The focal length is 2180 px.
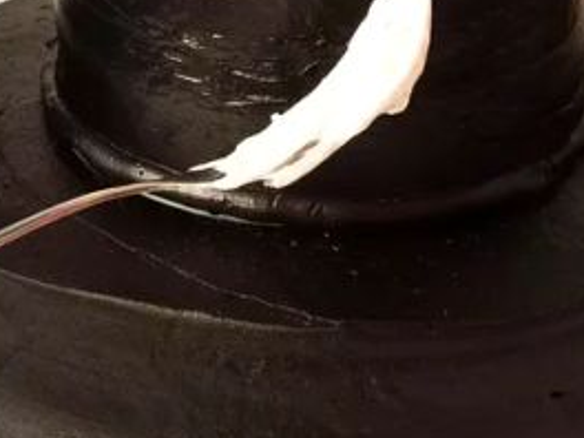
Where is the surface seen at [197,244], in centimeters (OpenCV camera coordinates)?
(-4, 1, 99)

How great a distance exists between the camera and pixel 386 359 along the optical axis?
95cm

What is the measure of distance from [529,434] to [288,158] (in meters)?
0.18

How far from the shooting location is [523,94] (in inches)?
40.3

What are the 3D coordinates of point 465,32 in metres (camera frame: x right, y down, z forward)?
(0.08, -0.08, 0.99)

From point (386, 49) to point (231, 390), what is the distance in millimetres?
168

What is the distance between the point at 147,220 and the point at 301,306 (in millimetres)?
98

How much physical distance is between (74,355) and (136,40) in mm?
148

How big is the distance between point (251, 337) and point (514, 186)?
0.53ft

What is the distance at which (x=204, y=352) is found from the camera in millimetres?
956

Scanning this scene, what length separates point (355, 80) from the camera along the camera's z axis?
0.92 m

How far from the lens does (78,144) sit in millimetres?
1059

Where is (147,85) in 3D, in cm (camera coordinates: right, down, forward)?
(-7, -6, 101)

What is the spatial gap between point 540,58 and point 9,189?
0.26 meters

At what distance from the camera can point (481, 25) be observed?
0.99 metres

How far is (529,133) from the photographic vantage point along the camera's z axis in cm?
104

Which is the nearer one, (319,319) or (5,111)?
(319,319)

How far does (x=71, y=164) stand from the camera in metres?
1.06

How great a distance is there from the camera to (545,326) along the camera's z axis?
98 centimetres
